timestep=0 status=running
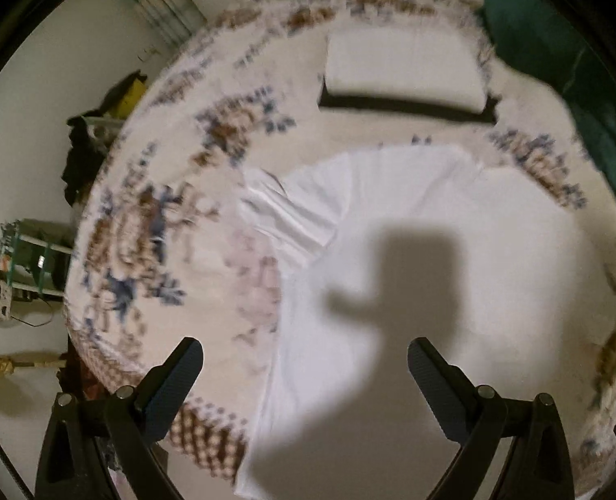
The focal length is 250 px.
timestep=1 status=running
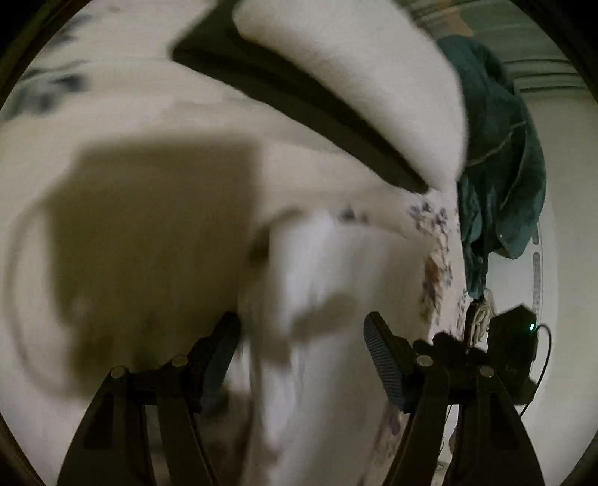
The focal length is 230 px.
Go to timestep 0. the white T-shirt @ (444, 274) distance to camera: 32.6 centimeters
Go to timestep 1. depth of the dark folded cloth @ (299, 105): 15.9 centimeters
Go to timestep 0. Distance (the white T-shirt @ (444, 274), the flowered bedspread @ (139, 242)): 61.9 centimeters
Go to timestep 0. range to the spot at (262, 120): 48.0 centimeters
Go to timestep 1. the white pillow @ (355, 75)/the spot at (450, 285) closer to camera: the white pillow @ (355, 75)
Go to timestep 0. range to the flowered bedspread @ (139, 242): 49.0 centimeters
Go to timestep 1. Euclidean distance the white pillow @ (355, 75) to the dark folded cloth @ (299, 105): 5.3 centimeters
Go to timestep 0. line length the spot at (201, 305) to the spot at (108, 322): 33.4 centimeters
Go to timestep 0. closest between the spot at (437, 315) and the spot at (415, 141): the spot at (437, 315)
